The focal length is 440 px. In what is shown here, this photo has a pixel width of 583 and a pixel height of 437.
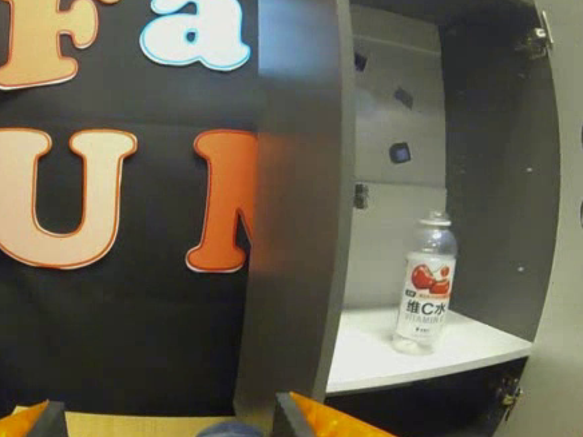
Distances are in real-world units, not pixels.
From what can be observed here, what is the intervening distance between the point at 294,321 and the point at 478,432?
43.9cm

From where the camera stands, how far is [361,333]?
64.4cm

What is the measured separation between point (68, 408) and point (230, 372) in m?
0.404

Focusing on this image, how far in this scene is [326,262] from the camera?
0.451 metres

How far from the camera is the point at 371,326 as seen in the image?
678 millimetres

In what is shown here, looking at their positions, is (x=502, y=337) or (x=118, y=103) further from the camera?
(x=118, y=103)

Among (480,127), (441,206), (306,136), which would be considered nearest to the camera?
(306,136)

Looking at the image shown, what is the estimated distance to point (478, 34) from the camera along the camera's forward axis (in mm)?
716

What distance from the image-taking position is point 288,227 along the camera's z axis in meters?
0.580

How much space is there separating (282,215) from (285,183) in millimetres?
51

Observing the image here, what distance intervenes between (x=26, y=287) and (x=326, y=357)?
2.250 feet

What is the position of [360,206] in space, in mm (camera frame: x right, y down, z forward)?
(128, -24, 778)

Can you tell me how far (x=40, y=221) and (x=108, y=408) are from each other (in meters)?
0.533

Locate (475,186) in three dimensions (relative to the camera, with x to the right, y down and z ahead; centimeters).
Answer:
(35.6, -6.5, 76.4)

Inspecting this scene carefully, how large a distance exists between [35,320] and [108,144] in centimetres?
47.1

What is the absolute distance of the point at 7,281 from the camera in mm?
766

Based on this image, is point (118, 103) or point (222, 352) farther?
point (222, 352)

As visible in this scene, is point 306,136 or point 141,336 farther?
point 141,336

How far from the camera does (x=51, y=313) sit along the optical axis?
0.787 metres

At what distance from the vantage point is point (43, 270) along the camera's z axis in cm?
78.0

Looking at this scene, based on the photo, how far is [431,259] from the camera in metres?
0.546

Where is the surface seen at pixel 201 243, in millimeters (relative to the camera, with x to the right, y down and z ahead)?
(-189, 61, 883)

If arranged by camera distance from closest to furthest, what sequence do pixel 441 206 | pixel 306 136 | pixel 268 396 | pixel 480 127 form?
1. pixel 306 136
2. pixel 268 396
3. pixel 480 127
4. pixel 441 206
